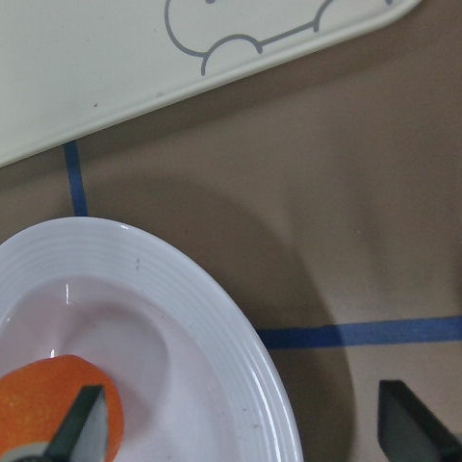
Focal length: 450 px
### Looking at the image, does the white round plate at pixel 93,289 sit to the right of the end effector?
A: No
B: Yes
A

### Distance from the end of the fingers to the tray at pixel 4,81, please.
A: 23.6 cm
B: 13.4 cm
A

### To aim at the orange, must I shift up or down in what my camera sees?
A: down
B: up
A

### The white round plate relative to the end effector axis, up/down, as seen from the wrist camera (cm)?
2.0 cm up

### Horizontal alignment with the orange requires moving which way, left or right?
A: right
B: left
B

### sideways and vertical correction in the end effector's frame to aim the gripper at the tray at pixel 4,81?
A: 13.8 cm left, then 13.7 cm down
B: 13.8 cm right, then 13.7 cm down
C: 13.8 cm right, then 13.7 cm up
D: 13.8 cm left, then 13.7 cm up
D

